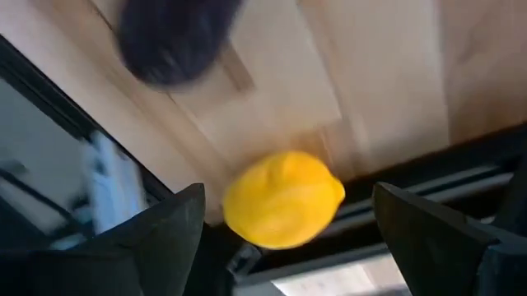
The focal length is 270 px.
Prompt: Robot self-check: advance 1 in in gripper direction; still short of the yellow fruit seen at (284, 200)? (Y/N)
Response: Y

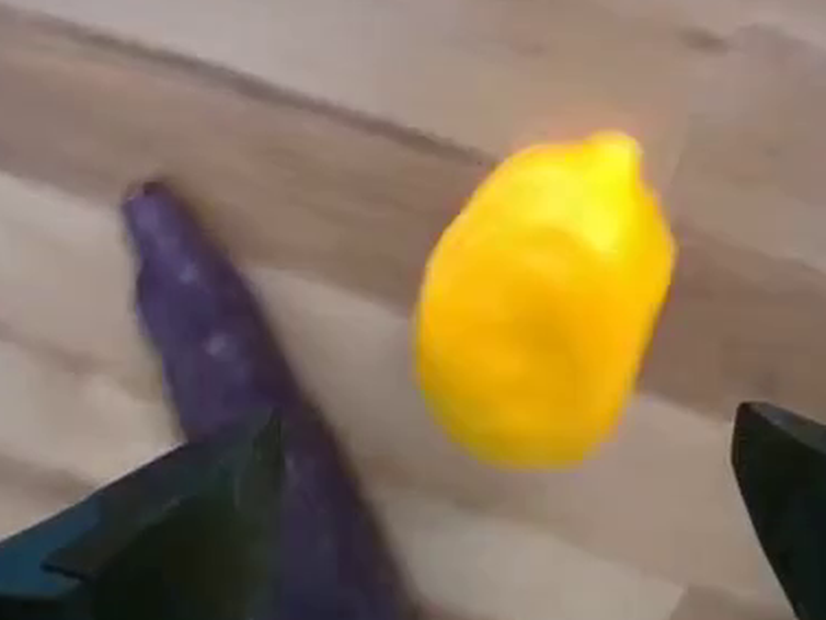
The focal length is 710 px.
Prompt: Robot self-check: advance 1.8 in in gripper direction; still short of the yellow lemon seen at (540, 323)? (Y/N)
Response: N

